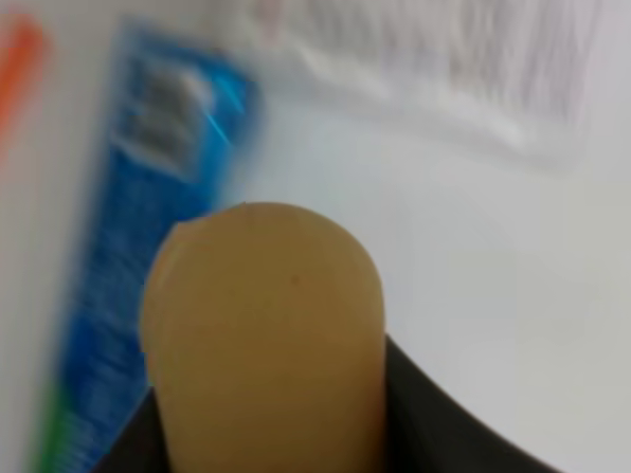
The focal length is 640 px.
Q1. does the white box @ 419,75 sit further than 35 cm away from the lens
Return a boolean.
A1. False

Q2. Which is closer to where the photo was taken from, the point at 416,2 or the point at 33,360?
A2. The point at 416,2 sits closer.

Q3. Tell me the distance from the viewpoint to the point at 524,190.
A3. The point at 524,190 sits about 29.3 cm away.

